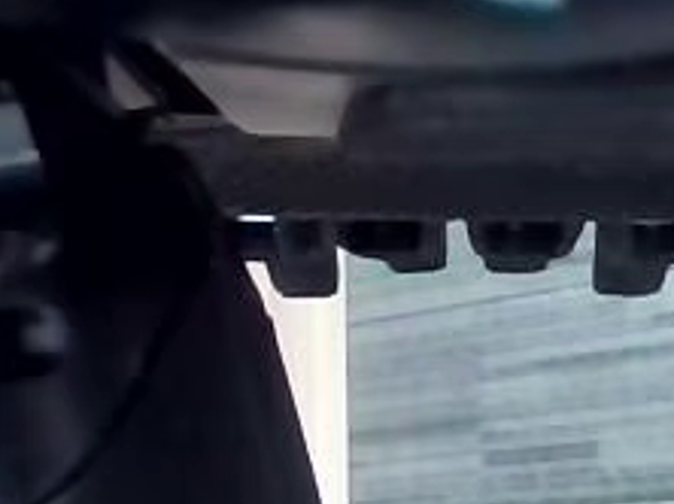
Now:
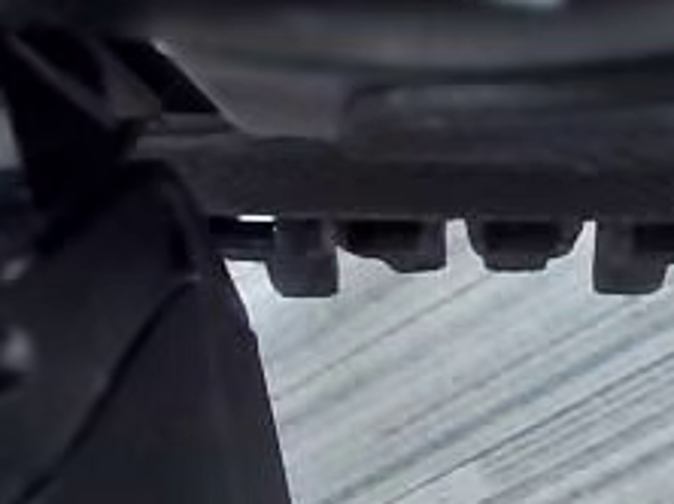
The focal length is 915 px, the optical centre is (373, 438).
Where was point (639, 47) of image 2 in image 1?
on the gripper
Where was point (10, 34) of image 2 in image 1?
on the gripper
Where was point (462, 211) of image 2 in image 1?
on the gripper
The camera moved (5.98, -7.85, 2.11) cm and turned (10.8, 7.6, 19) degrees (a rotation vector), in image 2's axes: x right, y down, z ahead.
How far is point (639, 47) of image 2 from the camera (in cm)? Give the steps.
Match in image 1: it moves with the camera, so can't triangulate
Estimated depth ≈ 5.2 cm
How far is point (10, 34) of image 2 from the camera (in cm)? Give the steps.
Match in image 1: it moves with the camera, so can't triangulate
Estimated depth ≈ 5.3 cm
